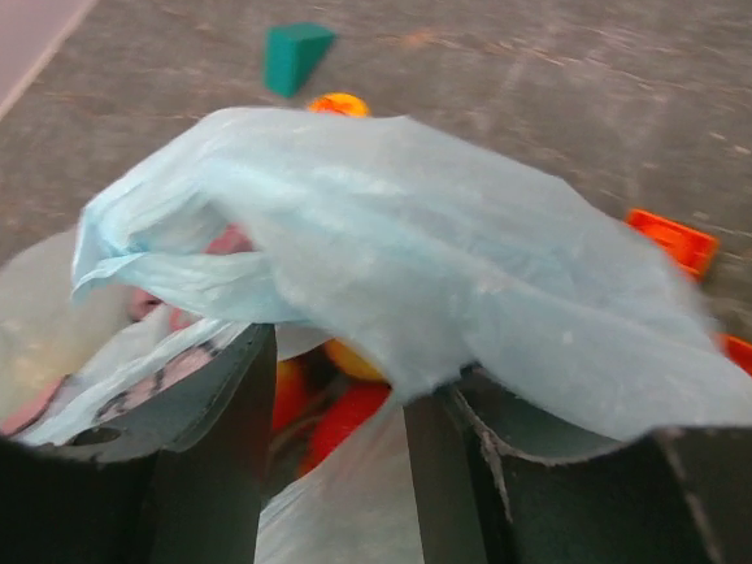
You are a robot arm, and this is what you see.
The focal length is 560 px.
**Question:** The teal block @ (298, 43): left or right of the hand?
**Answer:** Left.

**Question:** Say how far the tool tip is from the orange block @ (691, 244).
**Answer:** 155 millimeters.

**Question:** Based on this wrist cam shot, is the plastic bag @ (439, 254) left of where the TCP is now?
**Answer:** No.

**Question:** Along the gripper's forward direction, how far do the fingertips have left to the teal block @ (298, 43)?
**Answer:** 217 millimeters.

